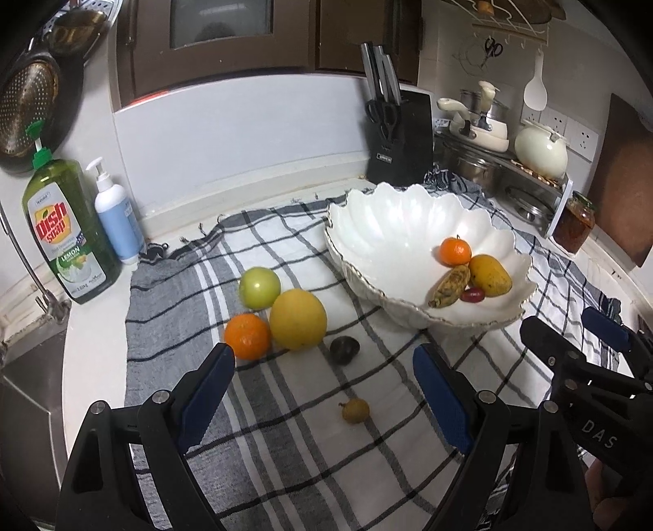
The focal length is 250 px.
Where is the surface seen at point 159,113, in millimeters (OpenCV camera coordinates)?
(-265, -265, 275)

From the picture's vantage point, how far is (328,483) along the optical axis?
15.2 centimetres

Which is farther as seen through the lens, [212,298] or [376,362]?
[212,298]

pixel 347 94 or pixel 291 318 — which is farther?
pixel 347 94

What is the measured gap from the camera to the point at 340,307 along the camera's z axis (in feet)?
0.94

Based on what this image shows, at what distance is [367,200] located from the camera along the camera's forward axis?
1.205ft

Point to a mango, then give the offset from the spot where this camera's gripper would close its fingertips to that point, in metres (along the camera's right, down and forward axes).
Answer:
(489, 275), offset (0.210, -0.038, 0.137)

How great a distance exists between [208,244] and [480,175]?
63.4cm

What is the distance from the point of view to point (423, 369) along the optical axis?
0.10m

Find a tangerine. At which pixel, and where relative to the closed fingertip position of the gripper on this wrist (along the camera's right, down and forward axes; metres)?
[455,250], offset (0.178, -0.071, 0.174)

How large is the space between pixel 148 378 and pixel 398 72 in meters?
0.85

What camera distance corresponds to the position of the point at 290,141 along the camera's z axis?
17.69 inches

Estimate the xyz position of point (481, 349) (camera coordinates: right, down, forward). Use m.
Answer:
(0.182, 0.083, 0.240)

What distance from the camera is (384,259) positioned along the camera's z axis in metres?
0.34

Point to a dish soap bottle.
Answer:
(67,229)

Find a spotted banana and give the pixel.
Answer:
[451, 286]

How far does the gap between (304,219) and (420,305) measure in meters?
0.24

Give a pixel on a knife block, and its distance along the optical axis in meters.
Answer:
(398, 135), 0.443 meters

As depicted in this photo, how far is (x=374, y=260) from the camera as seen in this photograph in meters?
0.34

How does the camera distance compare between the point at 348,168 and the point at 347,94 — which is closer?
the point at 347,94

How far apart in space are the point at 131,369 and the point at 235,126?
0.41 meters

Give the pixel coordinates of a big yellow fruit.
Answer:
(298, 313)

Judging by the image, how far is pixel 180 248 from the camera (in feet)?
1.14
